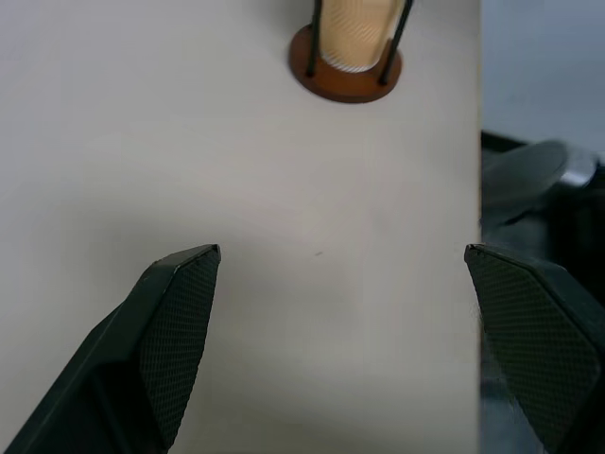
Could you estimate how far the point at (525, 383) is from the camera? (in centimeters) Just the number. 7.6
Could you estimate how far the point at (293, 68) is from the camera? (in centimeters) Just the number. 32.1
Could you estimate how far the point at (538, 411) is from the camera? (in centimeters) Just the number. 7.2
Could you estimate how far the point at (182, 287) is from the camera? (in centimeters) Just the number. 7.6
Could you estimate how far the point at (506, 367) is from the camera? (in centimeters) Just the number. 8.3
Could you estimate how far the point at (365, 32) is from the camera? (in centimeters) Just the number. 29.0
